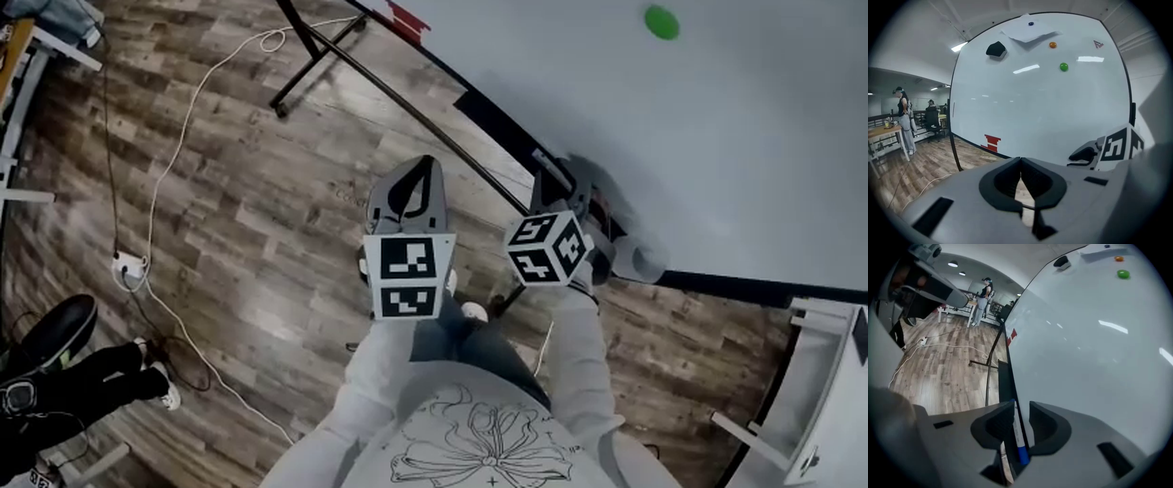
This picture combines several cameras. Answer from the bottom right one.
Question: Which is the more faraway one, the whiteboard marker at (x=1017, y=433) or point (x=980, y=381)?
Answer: point (x=980, y=381)

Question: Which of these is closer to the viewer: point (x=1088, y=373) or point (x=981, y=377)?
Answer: point (x=1088, y=373)

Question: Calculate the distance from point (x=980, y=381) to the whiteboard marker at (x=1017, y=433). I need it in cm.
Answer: about 109cm

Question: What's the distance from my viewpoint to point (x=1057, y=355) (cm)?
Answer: about 12cm

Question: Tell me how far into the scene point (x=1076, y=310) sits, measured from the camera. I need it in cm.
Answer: about 10cm

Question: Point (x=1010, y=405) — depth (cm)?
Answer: about 10cm

